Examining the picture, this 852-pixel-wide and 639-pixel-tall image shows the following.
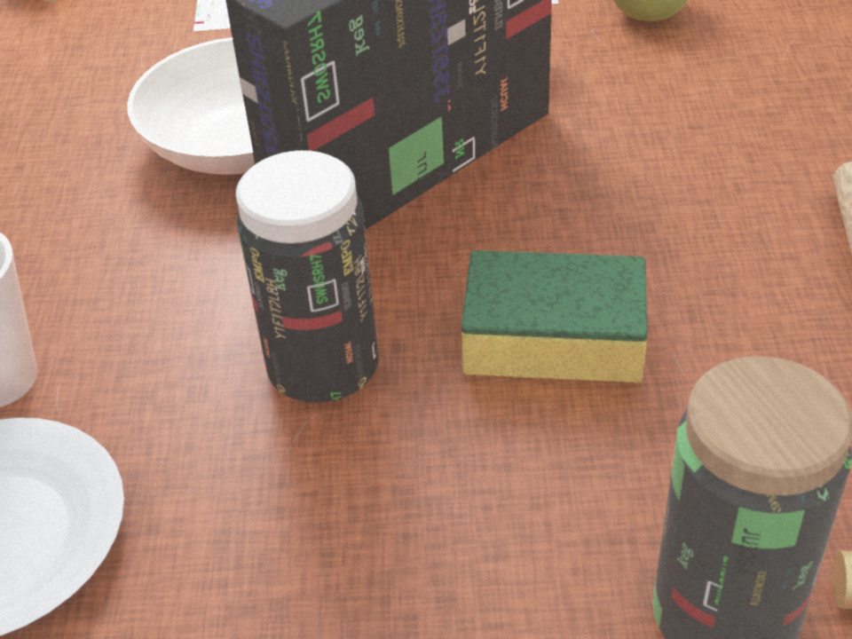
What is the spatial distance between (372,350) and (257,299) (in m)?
0.076

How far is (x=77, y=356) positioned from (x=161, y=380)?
5.8 cm

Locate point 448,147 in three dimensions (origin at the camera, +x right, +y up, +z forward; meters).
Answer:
(0.015, 0.115, 0.813)

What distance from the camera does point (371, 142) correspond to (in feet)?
2.474

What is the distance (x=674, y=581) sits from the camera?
530 mm

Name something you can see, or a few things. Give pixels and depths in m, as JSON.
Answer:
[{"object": "jar", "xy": [751, 500], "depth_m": 0.466}]

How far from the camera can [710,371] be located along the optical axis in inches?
19.35

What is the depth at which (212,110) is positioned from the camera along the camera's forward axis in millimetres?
893

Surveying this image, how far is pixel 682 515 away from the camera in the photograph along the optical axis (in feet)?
1.639

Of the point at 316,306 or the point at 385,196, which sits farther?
the point at 385,196

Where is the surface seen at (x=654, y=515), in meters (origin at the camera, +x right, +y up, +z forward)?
(0.117, -0.100, 0.620)

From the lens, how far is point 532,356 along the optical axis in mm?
678

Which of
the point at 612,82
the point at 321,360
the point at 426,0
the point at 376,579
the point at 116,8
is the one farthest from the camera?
the point at 116,8

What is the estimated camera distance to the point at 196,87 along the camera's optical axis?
2.933ft

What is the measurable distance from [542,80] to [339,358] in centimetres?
29.9

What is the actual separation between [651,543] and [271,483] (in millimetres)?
201

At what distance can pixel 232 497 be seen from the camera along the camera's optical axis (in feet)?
2.104

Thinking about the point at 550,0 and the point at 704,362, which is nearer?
the point at 704,362
